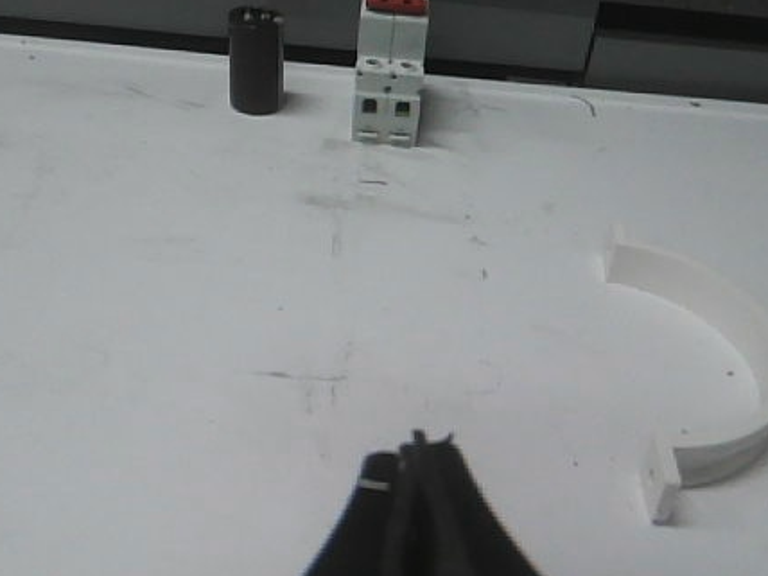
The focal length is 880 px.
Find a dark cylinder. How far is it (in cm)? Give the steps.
Pixel: (255, 27)
Opposite edges: (255, 8), (255, 113)
Apparent size = 113 − 8 = 105 px
Real size ≈ 5.6 cm
Distance = focal length × real size / apparent size = 880 × 5.6 / 105 = 46.9 cm
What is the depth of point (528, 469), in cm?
31.0
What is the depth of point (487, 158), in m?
0.482
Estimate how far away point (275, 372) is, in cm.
33.7
